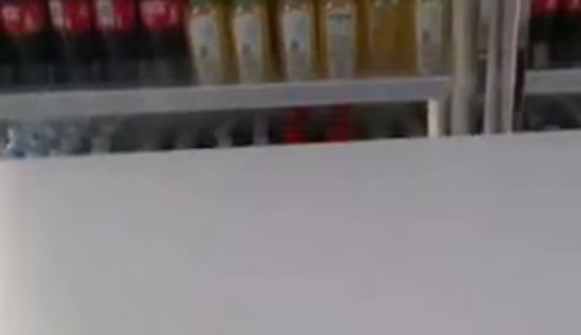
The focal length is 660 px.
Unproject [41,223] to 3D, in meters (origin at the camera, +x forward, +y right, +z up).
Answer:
(0.482, -0.176, -0.040)

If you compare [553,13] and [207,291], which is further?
[553,13]

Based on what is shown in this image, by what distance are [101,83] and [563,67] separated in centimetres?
77.2

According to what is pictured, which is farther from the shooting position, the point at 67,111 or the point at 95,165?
the point at 67,111

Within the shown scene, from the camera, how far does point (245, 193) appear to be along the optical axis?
51.1 centimetres

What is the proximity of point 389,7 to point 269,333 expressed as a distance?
2.715 ft

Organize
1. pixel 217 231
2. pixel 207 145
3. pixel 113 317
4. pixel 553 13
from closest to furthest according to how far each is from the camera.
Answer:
pixel 113 317
pixel 217 231
pixel 553 13
pixel 207 145

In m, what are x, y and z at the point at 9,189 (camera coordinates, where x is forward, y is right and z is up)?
(0.542, -0.222, -0.018)

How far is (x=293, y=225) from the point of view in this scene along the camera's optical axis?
18.19 inches

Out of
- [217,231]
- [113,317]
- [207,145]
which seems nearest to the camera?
[113,317]

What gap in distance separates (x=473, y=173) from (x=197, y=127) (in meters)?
0.919

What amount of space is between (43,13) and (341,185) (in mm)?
755

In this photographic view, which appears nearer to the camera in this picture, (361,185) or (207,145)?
(361,185)

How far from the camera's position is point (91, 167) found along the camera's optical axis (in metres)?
0.577

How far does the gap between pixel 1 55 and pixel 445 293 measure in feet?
3.147

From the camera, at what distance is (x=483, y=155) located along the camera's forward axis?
0.560 metres

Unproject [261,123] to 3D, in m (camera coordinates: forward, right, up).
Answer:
(1.342, -0.055, 0.086)

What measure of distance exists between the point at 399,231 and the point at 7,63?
887mm

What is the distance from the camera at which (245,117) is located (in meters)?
1.363

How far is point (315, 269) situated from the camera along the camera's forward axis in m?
0.408

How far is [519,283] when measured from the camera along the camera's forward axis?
0.377 meters

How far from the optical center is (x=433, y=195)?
0.496 m

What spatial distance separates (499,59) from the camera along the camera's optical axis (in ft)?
3.197
